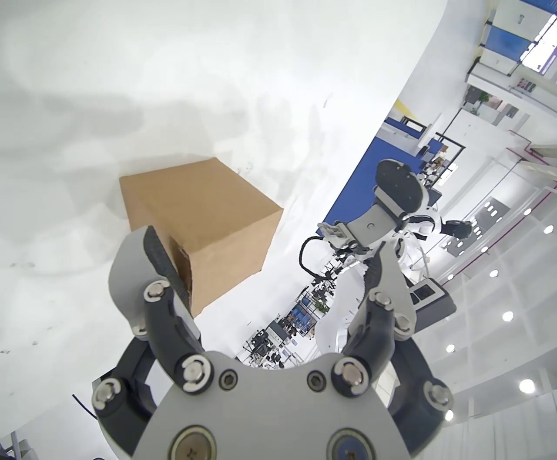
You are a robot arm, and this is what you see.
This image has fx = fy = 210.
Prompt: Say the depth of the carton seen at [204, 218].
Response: The carton seen at [204, 218] sits about 0.128 meters away.

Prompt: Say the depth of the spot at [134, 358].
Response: The spot at [134, 358] sits about 0.078 meters away.

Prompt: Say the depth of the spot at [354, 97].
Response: The spot at [354, 97] sits about 0.296 meters away.

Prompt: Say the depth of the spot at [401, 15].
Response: The spot at [401, 15] sits about 0.241 meters away.

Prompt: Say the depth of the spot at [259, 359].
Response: The spot at [259, 359] sits about 5.845 meters away.

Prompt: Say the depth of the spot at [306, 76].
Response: The spot at [306, 76] sits about 0.200 meters away.

